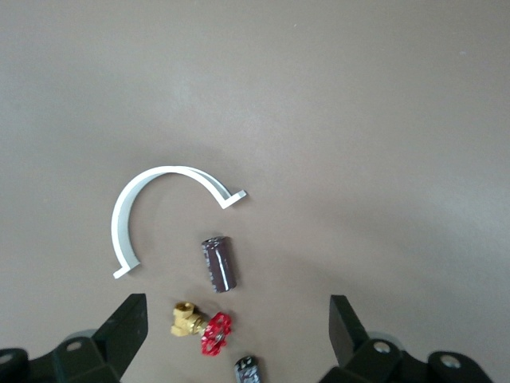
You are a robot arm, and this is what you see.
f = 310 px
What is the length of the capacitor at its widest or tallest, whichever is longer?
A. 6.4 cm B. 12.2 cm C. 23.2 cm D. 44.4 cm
A
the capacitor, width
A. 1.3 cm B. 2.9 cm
B
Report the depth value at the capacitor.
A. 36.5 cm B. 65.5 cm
A
